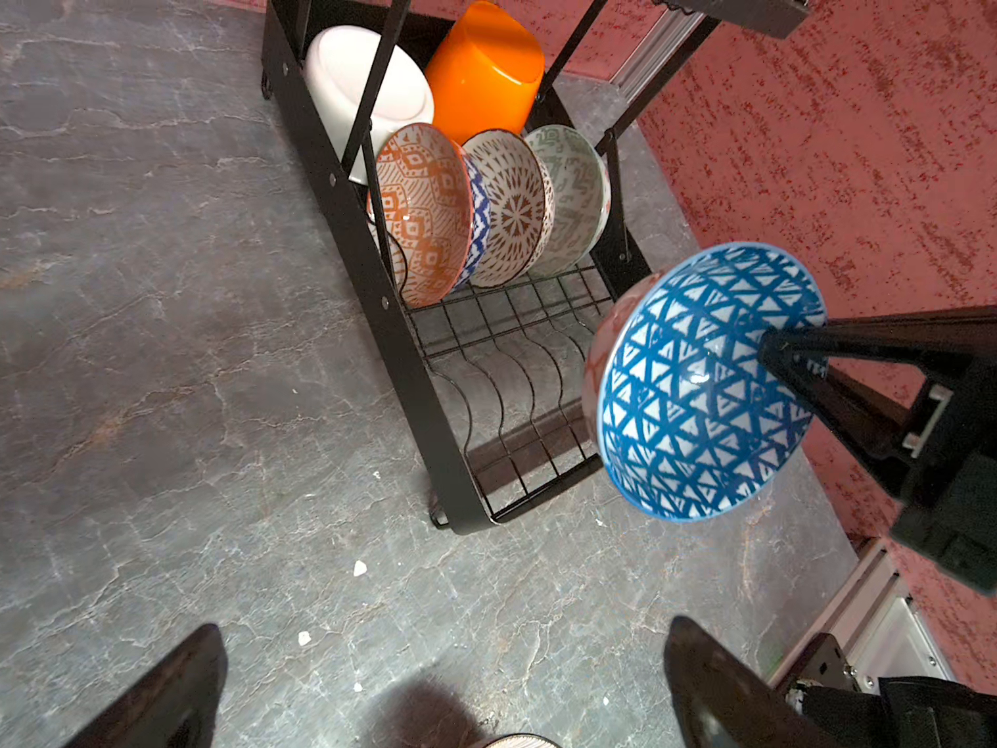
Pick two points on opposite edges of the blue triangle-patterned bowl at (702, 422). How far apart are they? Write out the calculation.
Physical size: about 11.7 cm
Edges: (687, 521), (729, 244)
Apparent size = sqrt((729 - 687)^2 + (521 - 244)^2) = 280 px
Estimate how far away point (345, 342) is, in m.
0.343
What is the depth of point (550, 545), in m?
0.364
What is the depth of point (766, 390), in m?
0.222
